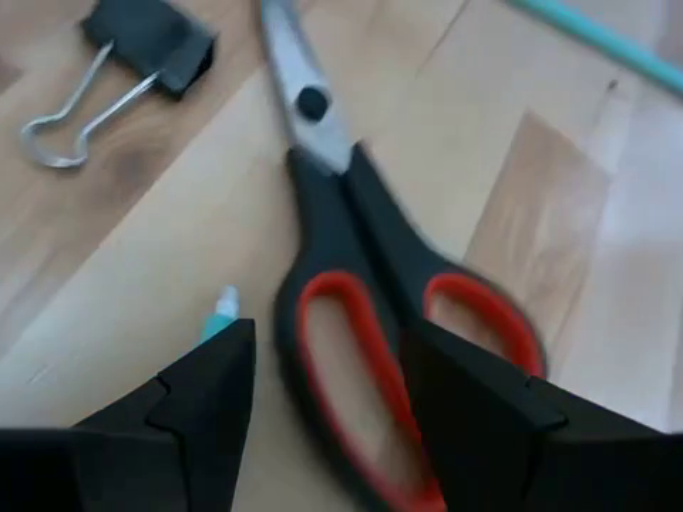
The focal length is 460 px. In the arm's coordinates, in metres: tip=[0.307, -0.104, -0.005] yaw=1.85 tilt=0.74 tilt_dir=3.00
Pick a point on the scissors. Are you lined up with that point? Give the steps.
Scissors: at (377, 307)
Going straight down, the gripper lands at: (320, 343)
Error right in the image ≈ 0.014 m
Error up in the image ≈ 0.009 m
Image right, in the arm's axes = (cos(yaw), sin(yaw)) = (cos(1.85), sin(1.85)) = (-0.276, 0.961)
Image up, in the arm's axes = (-sin(yaw), cos(yaw)) = (-0.961, -0.276)
Move = error right × image right + error up × image up = 0.014 × (-0.276, 0.961) + 0.009 × (-0.961, -0.276) = (-0.013, 0.011) m
New position = tip + move = (0.307, -0.104) + (-0.013, 0.011) = (0.294, -0.093) m
Length of the move = √((-0.013)² + 0.011²) = 0.017 m
Lined up (within 0.02 m)? 0.017 < 0.02, so yes
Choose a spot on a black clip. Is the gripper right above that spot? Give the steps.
Black clip: at (137, 57)
Going straight down, the gripper lands at: (320, 343)
Error right in the image ≈ -0.051 m
Error up in the image ≈ 0.070 m
Image right, in the arm's axes = (cos(yaw), sin(yaw)) = (cos(1.85), sin(1.85)) = (-0.276, 0.961)
Image up, in the arm's axes = (-sin(yaw), cos(yaw)) = (-0.961, -0.276)
Move = error right × image right + error up × image up = -0.051 × (-0.276, 0.961) + 0.070 × (-0.961, -0.276) = (-0.053, -0.068) m
New position = tip + move = (0.307, -0.104) + (-0.053, -0.068) = (0.254, -0.172) m
Length of the move = √((-0.053)² + (-0.068)²) = 0.086 m
Lined up (within 0.02 m)? 0.086 ≥ 0.02, so no
